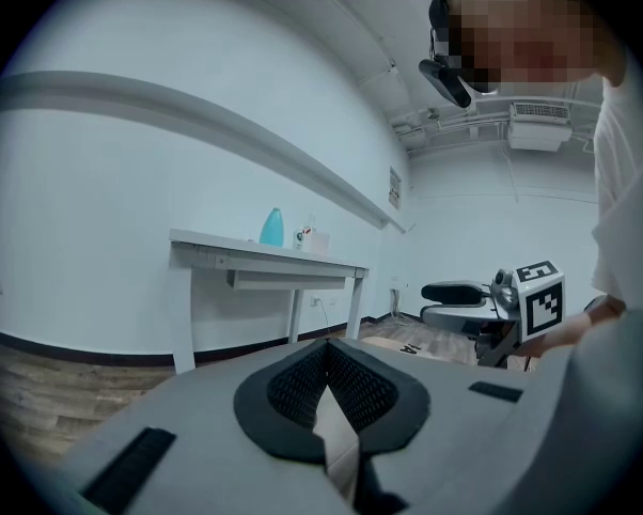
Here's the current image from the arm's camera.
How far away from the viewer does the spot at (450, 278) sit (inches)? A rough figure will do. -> Its depth is about 79 in.
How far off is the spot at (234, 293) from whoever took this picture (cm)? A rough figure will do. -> Depth: 93 cm.
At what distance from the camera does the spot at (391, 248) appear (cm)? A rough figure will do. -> I'd say 230 cm.
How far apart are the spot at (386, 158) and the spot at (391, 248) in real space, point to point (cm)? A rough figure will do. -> ~128 cm
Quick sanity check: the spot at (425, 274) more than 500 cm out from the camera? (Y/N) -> N
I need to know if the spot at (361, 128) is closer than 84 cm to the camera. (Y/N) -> N
